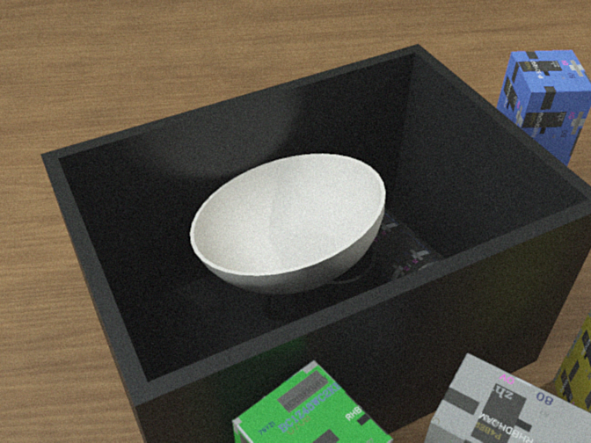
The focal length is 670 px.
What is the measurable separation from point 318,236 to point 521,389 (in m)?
0.25

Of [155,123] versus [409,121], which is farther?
[409,121]

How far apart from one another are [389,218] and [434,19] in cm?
56.7

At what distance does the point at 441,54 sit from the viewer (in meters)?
1.07

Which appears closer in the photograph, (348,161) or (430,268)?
(430,268)

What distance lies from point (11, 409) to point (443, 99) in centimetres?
51.0

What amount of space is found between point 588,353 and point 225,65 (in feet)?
2.27

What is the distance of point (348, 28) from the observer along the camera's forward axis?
1.12 m

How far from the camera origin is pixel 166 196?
0.64m

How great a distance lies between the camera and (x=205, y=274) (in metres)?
0.74

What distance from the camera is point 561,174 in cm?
53.9

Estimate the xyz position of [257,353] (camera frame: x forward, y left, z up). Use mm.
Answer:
(420, 24, -84)

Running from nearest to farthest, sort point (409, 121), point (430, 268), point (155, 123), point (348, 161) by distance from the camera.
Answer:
point (430, 268) < point (155, 123) < point (348, 161) < point (409, 121)

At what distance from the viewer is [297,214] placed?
663 millimetres

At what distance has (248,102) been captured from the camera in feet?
1.99

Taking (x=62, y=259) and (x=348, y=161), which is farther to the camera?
(x=62, y=259)

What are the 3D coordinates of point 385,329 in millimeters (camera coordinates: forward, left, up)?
(478, -64, -77)

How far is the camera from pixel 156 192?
62.7 cm

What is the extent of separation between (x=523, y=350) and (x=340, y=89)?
305mm

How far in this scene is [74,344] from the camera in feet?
2.24

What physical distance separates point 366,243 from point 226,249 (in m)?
0.15

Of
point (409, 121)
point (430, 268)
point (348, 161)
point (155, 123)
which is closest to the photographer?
point (430, 268)

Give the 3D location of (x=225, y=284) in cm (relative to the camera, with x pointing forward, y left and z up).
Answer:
(73.6, 7.7, -7.0)
